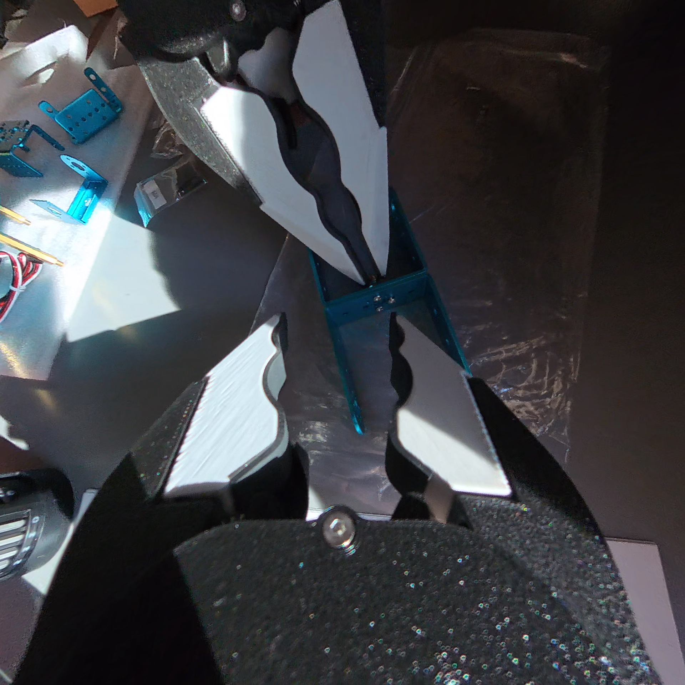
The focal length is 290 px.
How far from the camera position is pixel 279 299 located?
0.602ft

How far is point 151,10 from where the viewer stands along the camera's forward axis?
100mm

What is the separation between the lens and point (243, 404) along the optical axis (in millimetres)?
82

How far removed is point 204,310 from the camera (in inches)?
7.60

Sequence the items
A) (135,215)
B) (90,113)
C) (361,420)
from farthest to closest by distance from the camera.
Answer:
(90,113) → (135,215) → (361,420)

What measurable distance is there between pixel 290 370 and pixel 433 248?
0.11 m

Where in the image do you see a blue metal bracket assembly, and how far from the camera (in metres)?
(348, 389), 0.142 metres

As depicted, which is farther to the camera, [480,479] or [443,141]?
[443,141]

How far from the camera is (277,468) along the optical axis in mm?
71

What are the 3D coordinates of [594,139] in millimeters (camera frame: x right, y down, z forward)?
(147, -119, 168)

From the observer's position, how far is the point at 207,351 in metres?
0.18

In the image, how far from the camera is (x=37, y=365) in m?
0.21

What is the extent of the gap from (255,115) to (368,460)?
16.2 cm

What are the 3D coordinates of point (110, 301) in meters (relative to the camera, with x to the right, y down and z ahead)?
(-0.172, -0.030, 0.212)

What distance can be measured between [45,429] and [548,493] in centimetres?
27.8

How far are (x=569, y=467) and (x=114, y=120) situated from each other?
433 millimetres

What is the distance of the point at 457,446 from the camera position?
0.07 metres

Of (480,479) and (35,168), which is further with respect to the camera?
(35,168)
